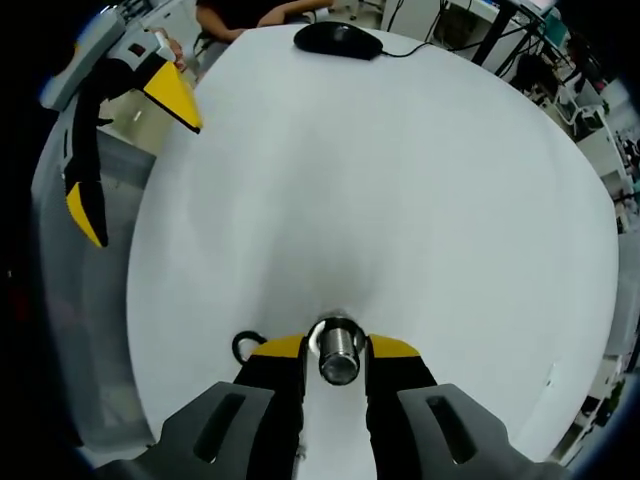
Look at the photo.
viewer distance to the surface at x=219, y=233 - 15.8cm.
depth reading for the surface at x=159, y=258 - 15.7cm.
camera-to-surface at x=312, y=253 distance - 15.4cm.
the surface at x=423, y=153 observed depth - 16.3cm.
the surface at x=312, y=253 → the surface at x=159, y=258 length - 15.0cm.
